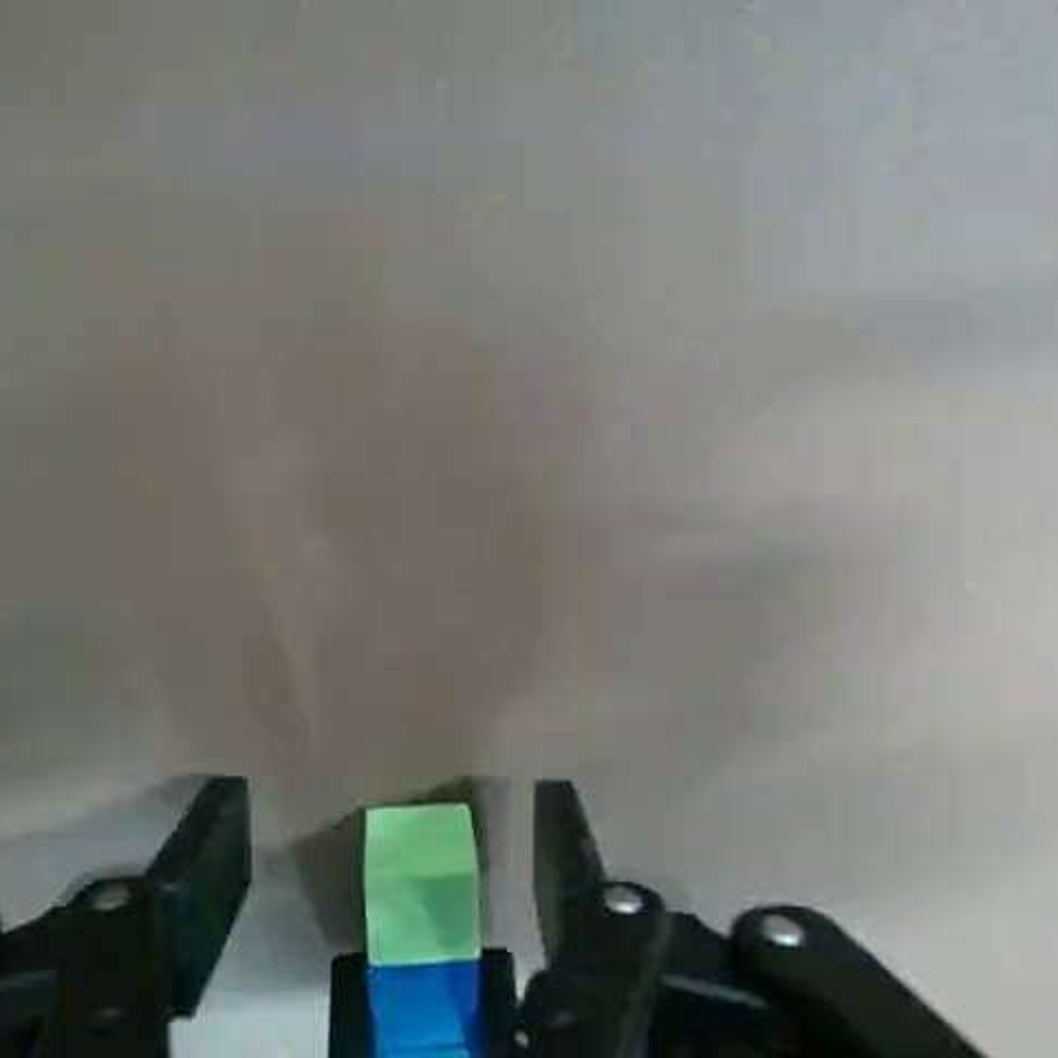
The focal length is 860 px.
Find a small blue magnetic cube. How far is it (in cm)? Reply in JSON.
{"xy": [424, 1003], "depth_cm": 14.1}
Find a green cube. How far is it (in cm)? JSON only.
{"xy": [419, 849], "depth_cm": 14.6}
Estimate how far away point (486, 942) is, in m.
0.17
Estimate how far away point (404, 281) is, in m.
0.13
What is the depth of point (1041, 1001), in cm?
18.7
